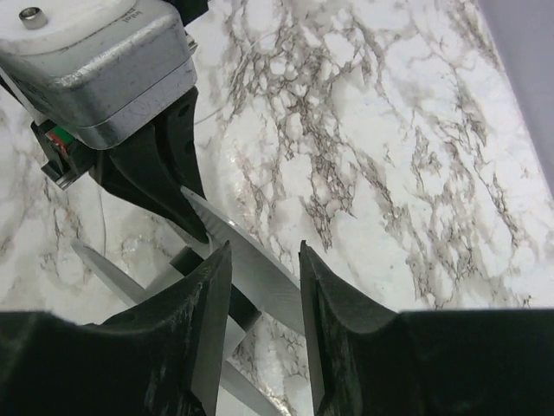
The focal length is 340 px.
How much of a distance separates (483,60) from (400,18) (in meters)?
0.142

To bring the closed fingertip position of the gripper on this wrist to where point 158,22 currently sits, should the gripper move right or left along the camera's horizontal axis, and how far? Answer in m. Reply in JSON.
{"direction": "left", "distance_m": 0.026}

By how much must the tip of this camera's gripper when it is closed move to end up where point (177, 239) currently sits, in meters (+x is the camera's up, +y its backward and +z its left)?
(-0.014, -0.238, 0.110)

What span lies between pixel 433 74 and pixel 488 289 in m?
0.309

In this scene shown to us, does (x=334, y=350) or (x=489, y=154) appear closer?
(x=334, y=350)

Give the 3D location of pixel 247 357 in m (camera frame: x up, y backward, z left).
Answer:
(-0.158, -0.362, 0.034)

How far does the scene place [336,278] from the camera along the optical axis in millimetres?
107

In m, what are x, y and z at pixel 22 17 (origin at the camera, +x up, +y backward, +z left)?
(0.047, -0.082, 0.062)

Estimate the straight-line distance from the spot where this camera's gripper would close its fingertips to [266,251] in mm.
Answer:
38

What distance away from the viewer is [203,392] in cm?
9.5

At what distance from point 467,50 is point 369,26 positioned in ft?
0.518

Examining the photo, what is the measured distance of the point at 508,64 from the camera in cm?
51.4

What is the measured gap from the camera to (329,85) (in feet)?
1.530

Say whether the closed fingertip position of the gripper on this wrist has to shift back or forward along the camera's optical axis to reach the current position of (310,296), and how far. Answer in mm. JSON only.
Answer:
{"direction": "back", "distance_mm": 36}

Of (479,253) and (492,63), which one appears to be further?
(492,63)

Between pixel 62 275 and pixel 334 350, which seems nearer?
pixel 334 350

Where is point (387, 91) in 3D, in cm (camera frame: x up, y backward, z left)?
(16.6, -47.5, -15.2)

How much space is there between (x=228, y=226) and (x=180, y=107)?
69 mm

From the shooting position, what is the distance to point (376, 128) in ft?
1.499

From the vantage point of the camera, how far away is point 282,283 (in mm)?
199

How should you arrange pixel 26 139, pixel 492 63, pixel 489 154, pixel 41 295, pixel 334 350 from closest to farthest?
1. pixel 334 350
2. pixel 41 295
3. pixel 26 139
4. pixel 489 154
5. pixel 492 63

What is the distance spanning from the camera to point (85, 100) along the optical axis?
86 millimetres

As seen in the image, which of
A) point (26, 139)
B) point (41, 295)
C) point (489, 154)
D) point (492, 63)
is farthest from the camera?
point (492, 63)

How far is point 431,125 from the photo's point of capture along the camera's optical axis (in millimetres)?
469

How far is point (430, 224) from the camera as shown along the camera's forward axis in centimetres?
42.9

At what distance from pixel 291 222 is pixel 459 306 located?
0.226 meters

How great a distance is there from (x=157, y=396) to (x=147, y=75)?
8.1cm
